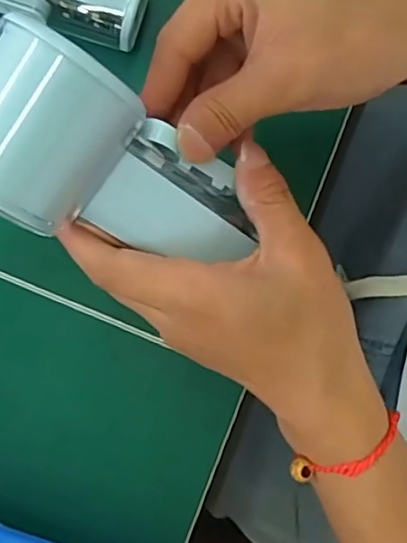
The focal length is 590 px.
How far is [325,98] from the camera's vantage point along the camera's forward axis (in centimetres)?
21.5

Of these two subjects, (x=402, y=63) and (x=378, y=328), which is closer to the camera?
(x=402, y=63)

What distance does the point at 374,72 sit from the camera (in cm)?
20.9

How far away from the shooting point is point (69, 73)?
0.591 feet

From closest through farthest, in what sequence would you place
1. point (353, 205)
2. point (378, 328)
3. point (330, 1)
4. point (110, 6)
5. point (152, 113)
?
point (330, 1), point (152, 113), point (110, 6), point (378, 328), point (353, 205)

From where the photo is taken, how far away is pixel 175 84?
0.221 meters

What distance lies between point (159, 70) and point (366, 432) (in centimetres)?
16.2

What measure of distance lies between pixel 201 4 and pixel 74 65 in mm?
58

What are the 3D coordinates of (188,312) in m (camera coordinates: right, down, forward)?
(-0.005, 0.015, 0.224)

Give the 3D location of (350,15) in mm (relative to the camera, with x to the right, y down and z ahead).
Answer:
(51, -89, 199)

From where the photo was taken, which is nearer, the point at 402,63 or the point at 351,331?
the point at 402,63

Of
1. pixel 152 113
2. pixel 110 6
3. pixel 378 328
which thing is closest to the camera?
pixel 152 113

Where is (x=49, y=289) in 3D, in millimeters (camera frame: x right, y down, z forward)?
(-75, 8, 291)

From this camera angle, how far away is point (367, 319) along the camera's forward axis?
1.162 feet

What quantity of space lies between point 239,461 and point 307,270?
219 millimetres

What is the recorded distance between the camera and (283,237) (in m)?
0.229

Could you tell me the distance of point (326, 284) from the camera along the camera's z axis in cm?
23.3

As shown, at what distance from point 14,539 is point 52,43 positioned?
198 mm

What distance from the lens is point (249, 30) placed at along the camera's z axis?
21.0 centimetres

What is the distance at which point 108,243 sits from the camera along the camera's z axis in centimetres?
22.9

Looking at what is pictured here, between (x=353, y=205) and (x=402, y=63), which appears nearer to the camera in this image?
(x=402, y=63)

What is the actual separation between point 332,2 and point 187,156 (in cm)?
7.5

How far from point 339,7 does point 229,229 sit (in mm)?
94
